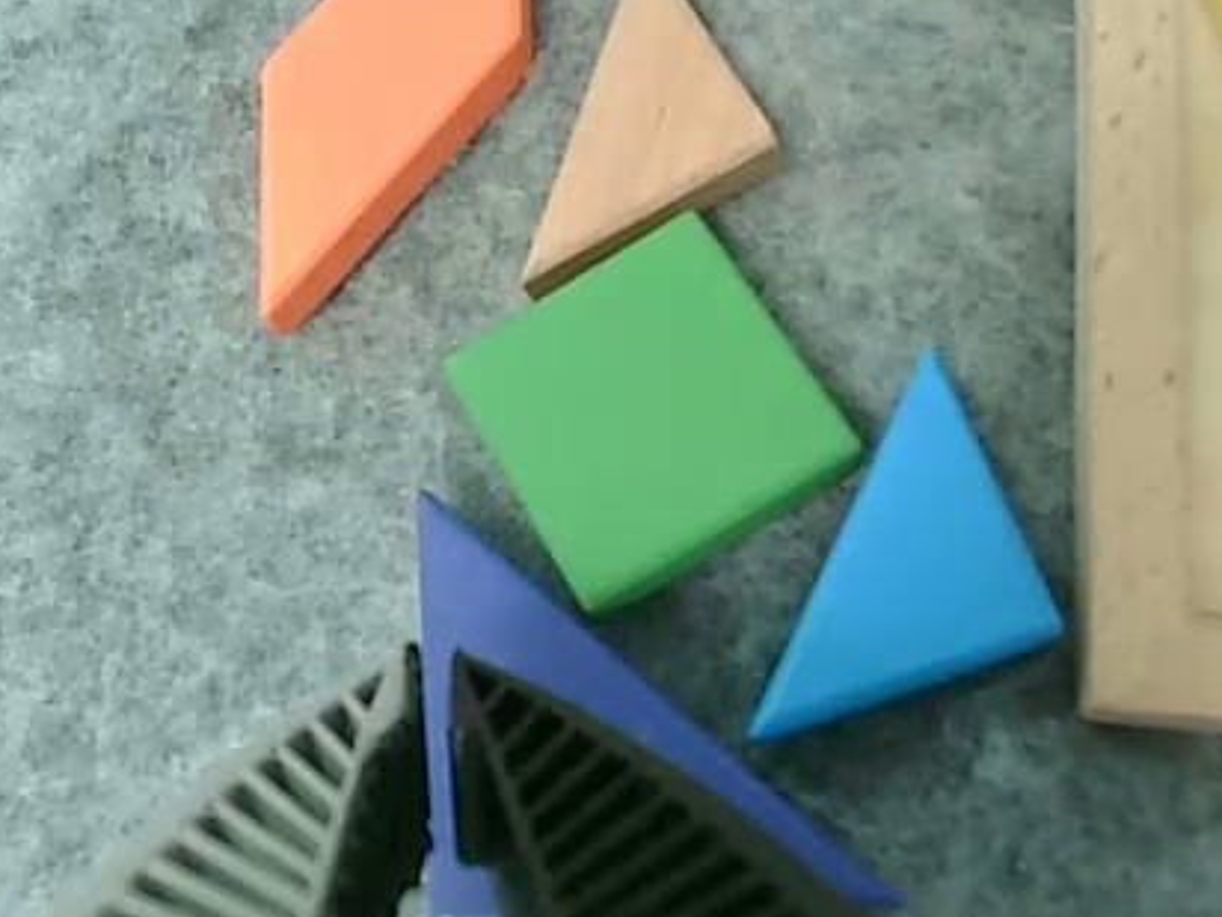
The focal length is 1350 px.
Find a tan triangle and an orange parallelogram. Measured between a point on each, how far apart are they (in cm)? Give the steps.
Tan triangle: pixel (651, 120), depth ≈ 16.2 cm
Orange parallelogram: pixel (392, 63), depth ≈ 17.2 cm
Offset in the image plane ≈ 3.3 cm
Depth offset = 17.2 - 16.2 = 1.0 cm
Distance = √(offset in the image plane² + depth offset²) = √(3.3² + 1.0²) = 3.4 cm
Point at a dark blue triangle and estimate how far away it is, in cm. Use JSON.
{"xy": [520, 645], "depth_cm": 14.4}
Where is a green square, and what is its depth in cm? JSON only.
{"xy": [651, 408], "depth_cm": 15.0}
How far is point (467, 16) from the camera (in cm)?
17.0
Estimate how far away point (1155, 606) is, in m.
0.138
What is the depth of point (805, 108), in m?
0.169
